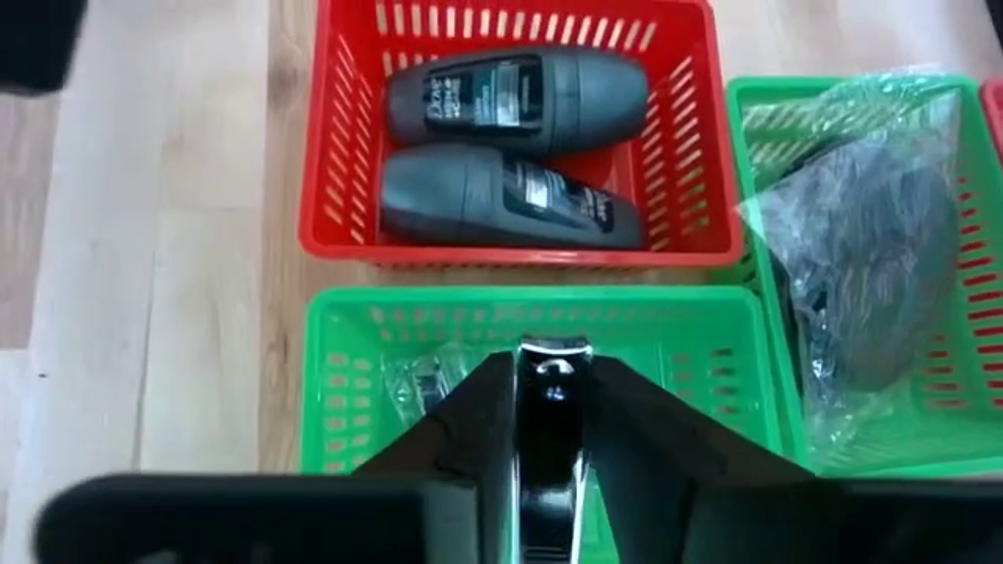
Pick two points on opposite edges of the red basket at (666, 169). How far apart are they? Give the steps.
Real size: about 15.1 cm
Edges: (309, 133), (727, 133)
Apparent size = 727 - 309 = 418 px
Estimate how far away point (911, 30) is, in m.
0.286
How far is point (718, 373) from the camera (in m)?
0.192
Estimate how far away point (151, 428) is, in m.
0.197
